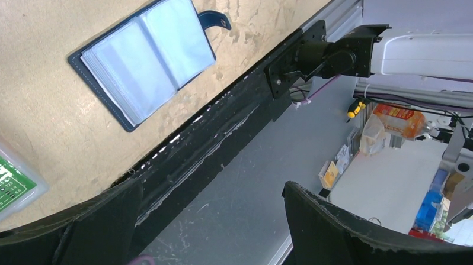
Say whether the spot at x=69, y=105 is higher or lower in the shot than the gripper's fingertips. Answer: higher
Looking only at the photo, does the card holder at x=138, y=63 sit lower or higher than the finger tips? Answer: higher
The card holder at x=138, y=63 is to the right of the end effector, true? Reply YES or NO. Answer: NO
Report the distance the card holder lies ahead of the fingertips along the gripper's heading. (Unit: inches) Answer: 6.7 inches
